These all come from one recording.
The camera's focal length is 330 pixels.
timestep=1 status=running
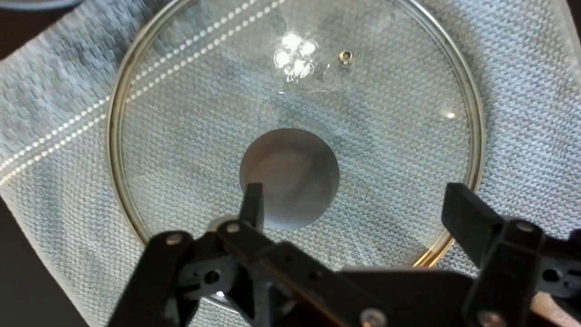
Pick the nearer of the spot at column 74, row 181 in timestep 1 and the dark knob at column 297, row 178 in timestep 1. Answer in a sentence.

I'd say the dark knob at column 297, row 178 in timestep 1.

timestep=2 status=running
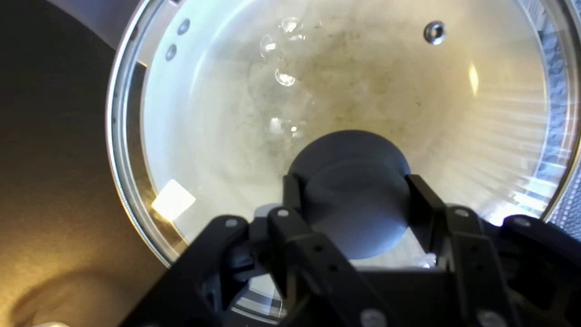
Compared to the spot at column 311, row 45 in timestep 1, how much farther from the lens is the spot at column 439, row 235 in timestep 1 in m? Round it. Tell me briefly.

Around 0.04 m, I think.

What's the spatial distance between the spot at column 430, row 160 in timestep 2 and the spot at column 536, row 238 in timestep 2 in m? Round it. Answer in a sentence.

It comes to 0.17 m.

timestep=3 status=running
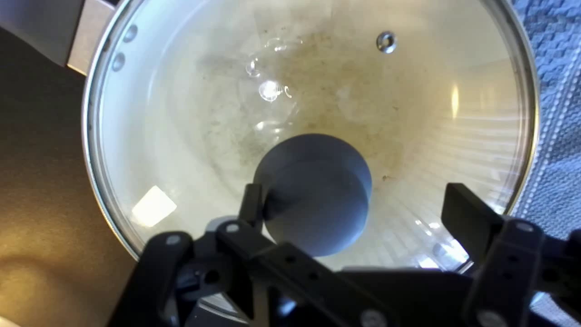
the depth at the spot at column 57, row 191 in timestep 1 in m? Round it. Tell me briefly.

Roughly 0.26 m.

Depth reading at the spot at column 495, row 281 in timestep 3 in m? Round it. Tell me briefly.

0.08 m, roughly.

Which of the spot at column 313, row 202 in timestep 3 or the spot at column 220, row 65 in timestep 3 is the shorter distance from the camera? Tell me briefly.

Going with the spot at column 313, row 202 in timestep 3.

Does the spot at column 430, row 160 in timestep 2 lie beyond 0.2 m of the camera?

Yep

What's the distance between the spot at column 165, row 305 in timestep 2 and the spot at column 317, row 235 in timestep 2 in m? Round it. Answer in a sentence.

I get 0.05 m.

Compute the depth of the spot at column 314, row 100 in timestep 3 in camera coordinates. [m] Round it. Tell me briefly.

About 0.26 m from the camera.

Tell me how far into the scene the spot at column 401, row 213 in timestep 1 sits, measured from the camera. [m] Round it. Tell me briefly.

0.25 m or so.

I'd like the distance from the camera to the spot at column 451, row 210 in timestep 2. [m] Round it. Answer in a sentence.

It's roughly 0.13 m from the lens.

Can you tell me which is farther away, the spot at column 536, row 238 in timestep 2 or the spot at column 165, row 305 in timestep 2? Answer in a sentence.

The farther one is the spot at column 536, row 238 in timestep 2.

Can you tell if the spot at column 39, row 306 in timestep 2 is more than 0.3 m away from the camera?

Yep

